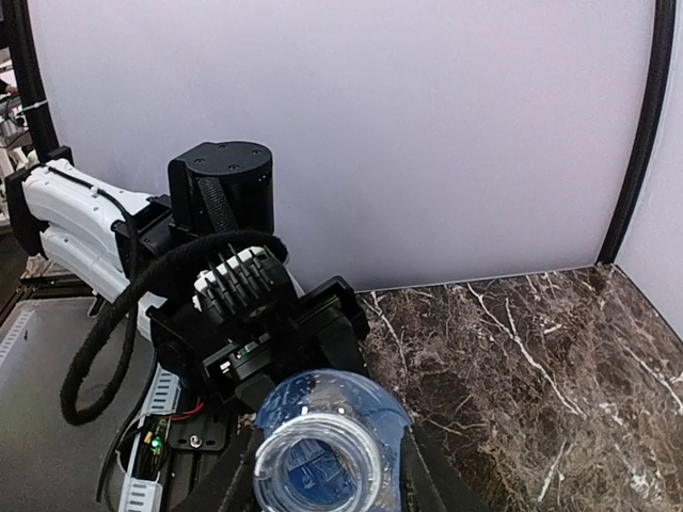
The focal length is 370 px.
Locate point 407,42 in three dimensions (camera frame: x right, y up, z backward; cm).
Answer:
(9.8, 27.7, -40.9)

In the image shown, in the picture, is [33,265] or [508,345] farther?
[33,265]

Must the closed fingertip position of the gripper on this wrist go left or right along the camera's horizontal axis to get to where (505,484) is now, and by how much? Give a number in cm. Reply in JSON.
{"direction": "right", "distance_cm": 18.4}

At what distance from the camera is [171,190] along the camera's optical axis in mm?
232

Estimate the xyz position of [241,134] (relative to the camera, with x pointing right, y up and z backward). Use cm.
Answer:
(-12.2, 16.6, -46.8)

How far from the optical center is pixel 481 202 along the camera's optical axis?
0.553 metres

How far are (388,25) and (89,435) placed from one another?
0.650 m

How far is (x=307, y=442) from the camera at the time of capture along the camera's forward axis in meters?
0.084

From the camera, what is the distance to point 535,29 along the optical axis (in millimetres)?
396

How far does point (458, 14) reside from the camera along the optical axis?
0.387m

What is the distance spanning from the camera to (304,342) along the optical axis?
0.619ft

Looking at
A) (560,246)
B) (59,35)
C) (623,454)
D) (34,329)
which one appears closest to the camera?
(623,454)

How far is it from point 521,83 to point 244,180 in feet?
1.495

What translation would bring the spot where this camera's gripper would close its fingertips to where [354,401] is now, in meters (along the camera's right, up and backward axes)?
(0.007, 0.007, -0.013)

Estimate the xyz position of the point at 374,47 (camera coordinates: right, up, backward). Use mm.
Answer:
(54, 266, -412)

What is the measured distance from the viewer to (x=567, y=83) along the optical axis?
44.3 cm

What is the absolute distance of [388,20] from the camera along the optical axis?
392 millimetres

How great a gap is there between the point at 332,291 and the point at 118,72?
440 mm

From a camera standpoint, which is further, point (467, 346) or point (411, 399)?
point (467, 346)

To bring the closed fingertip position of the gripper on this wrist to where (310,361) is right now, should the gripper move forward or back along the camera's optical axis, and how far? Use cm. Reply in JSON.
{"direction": "forward", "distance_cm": 10.1}

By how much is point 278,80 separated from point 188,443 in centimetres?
45.7

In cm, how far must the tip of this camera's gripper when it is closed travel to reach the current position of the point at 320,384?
2.6

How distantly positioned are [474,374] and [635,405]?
246 millimetres

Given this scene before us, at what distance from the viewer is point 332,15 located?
0.385 m

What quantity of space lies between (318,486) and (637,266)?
778 mm

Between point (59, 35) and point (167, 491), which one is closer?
point (167, 491)

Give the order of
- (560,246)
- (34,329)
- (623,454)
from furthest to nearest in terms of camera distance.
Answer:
(560,246), (34,329), (623,454)
